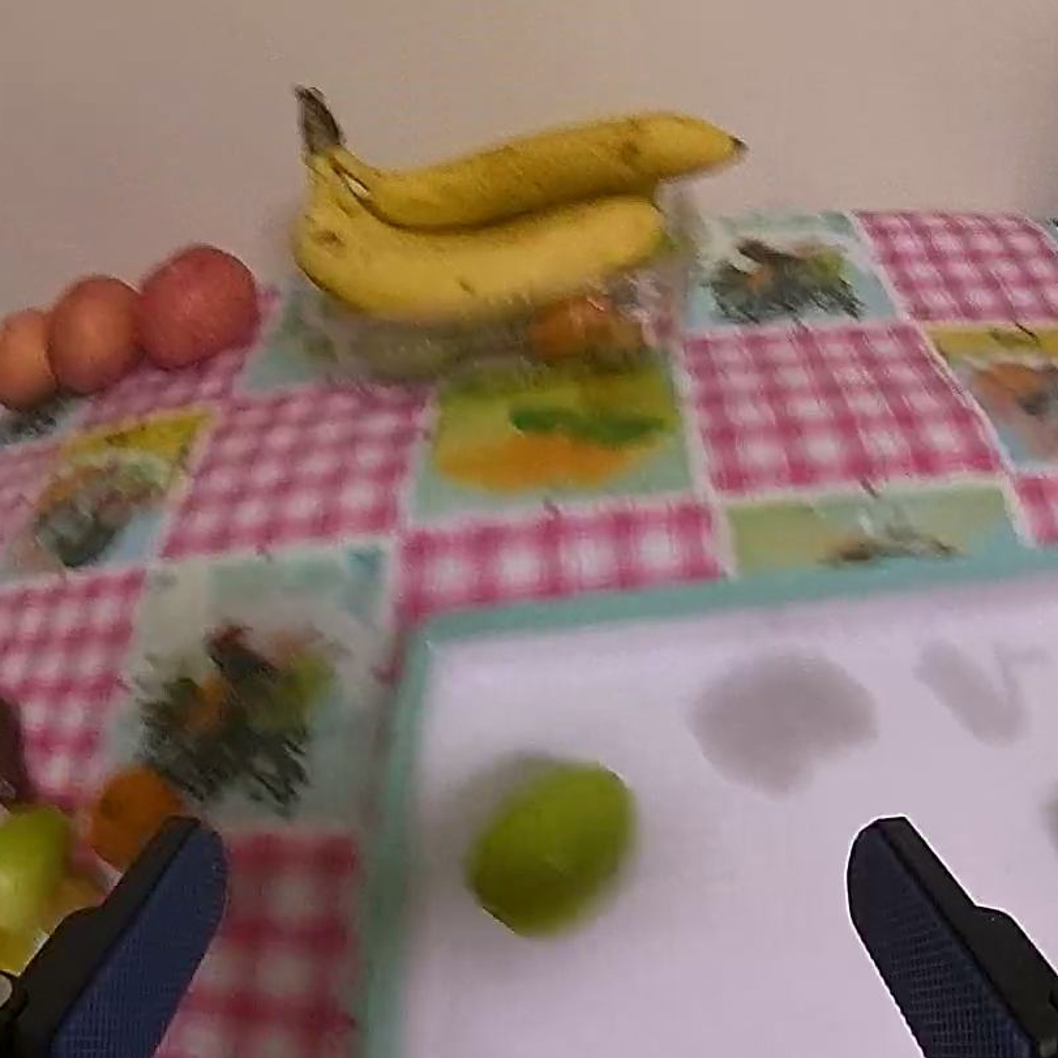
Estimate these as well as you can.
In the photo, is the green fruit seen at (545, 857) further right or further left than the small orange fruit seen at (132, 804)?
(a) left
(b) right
(b)
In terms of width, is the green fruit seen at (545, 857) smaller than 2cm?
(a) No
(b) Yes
(a)
